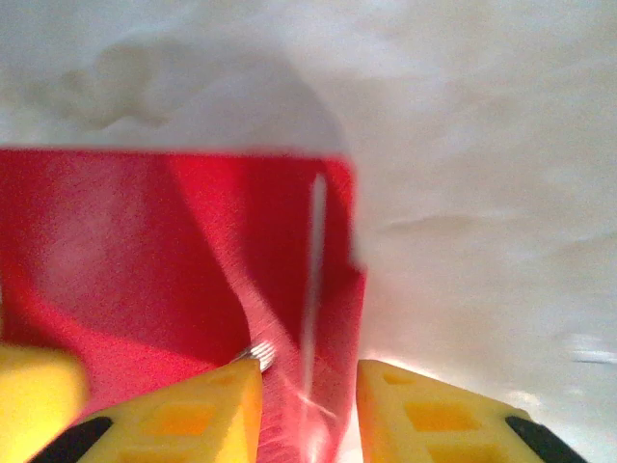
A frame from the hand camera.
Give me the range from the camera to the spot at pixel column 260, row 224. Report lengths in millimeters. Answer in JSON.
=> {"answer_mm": 109}
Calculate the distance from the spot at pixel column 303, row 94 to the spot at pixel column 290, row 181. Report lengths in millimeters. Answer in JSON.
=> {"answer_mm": 25}
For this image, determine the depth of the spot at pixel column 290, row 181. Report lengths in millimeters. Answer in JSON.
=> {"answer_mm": 106}
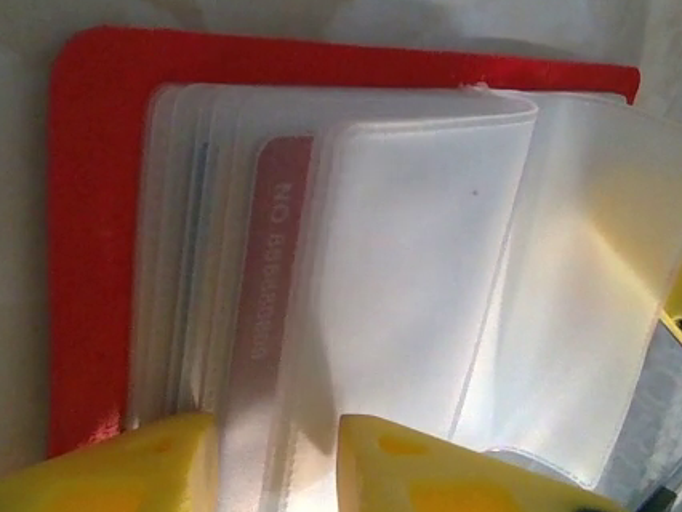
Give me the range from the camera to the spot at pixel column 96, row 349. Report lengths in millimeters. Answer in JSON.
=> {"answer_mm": 75}
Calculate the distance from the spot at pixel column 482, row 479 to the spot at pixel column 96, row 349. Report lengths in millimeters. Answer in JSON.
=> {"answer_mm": 47}
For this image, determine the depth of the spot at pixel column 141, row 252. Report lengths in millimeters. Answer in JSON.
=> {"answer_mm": 73}
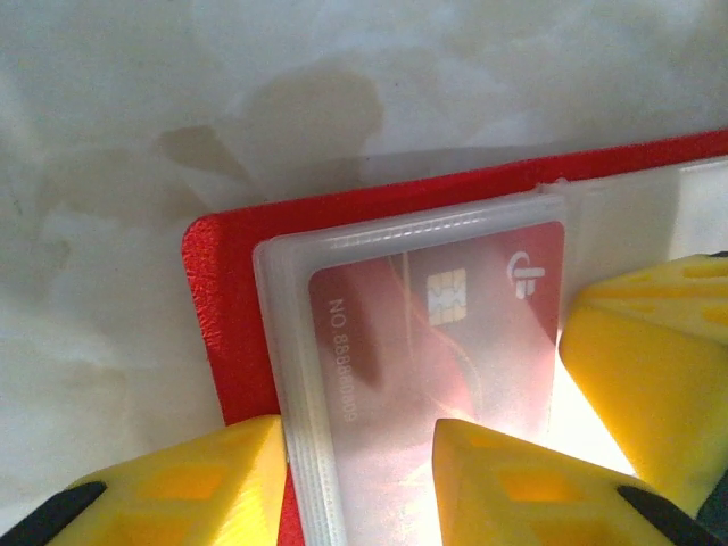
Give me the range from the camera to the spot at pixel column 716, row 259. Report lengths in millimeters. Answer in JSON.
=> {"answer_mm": 105}
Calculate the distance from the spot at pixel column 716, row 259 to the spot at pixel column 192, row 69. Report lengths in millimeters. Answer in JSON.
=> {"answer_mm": 120}
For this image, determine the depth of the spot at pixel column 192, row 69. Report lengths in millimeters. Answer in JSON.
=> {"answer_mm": 72}
